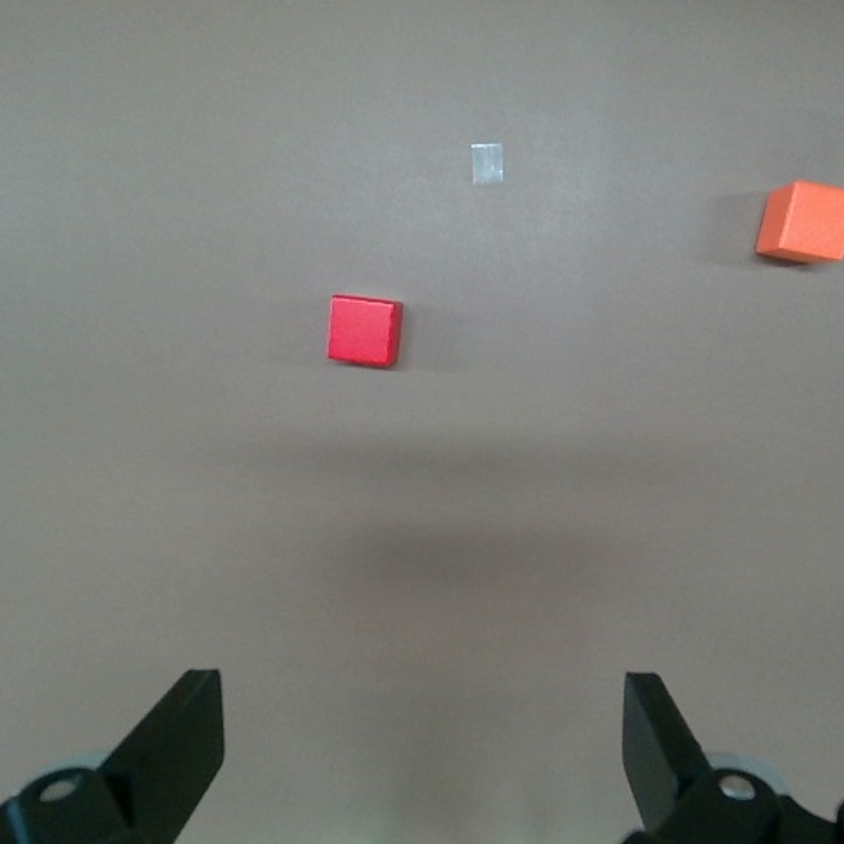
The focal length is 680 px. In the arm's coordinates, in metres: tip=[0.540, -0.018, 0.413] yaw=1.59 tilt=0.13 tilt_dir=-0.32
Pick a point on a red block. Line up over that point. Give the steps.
Red block: at (363, 324)
Spot straight below the gripper: (477, 398)
Error right in the image ≈ -0.084 m
Error up in the image ≈ 0.066 m
Image right, in the arm's axes = (cos(yaw), sin(yaw)) = (cos(1.59), sin(1.59)) = (-0.019, 1.000)
Image up, in the arm's axes = (-sin(yaw), cos(yaw)) = (-1.000, -0.019)
Move = error right × image right + error up × image up = -0.084 × (-0.019, 1.000) + 0.066 × (-1.000, -0.019) = (-0.064, -0.085) m
New position = tip + move = (0.540, -0.018) + (-0.064, -0.085) = (0.476, -0.103) m
Distance to move = √((-0.064)² + (-0.085)²) = 0.106 m
Lined up already (within 0.02 m)? 0.106 ≥ 0.02, so no
